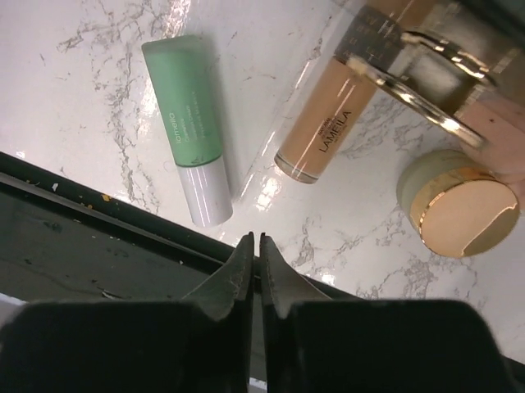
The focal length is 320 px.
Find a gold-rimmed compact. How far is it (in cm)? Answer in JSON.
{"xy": [459, 205], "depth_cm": 18.2}
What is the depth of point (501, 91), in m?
0.184
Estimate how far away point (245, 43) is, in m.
0.189
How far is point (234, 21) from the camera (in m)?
0.184
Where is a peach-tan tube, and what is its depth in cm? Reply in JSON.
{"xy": [320, 131], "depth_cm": 18.4}
